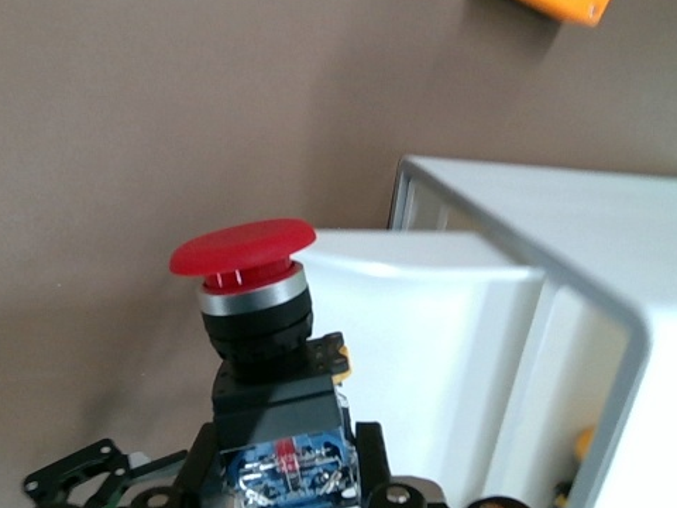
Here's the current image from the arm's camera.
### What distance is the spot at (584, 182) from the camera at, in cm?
Roughly 44.9 cm

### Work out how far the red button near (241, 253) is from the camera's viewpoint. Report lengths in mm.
Roughly 139 mm

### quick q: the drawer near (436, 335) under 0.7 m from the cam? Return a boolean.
True

